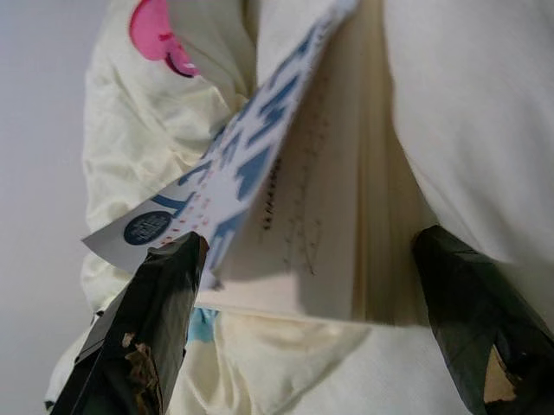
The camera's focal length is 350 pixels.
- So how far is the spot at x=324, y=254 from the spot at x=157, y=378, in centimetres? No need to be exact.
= 6
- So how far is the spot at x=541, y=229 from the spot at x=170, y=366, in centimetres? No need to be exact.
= 9
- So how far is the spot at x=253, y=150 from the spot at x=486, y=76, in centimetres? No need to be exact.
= 9
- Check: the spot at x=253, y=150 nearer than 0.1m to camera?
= No.
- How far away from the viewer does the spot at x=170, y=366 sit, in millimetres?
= 79
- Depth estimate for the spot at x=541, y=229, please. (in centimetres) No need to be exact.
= 8
